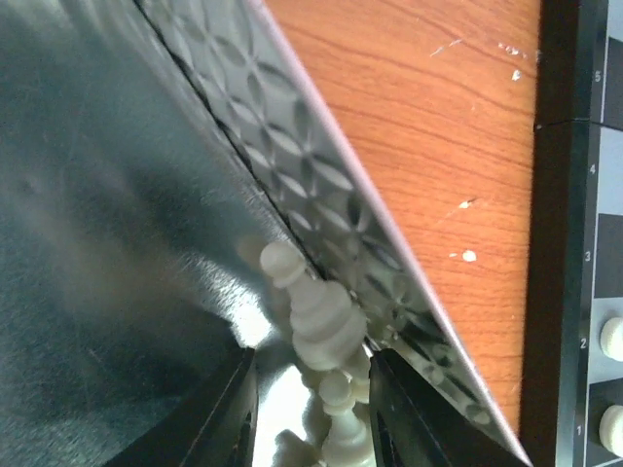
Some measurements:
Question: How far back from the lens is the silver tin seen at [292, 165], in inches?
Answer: 2.9 inches

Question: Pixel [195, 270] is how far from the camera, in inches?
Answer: 3.7 inches

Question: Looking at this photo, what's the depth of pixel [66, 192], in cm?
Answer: 8.2 centimetres

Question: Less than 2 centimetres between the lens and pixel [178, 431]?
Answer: no

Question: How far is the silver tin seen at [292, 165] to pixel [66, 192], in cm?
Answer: 5.0 centimetres

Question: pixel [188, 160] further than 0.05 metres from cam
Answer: yes

